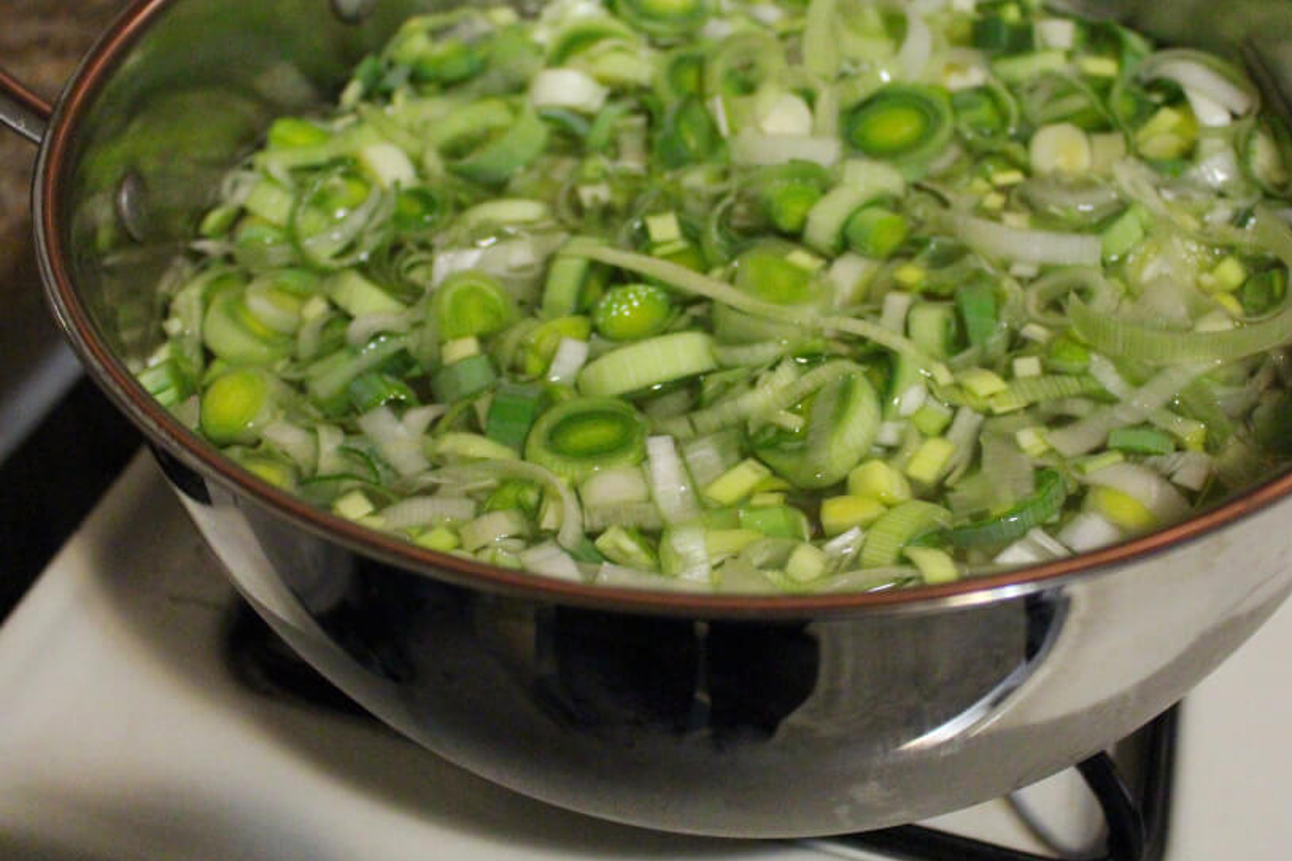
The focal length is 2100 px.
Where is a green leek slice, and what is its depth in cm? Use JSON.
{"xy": [587, 437], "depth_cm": 44.7}
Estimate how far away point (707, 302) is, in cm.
48.8
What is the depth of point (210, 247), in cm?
52.1
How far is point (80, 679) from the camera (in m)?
0.459
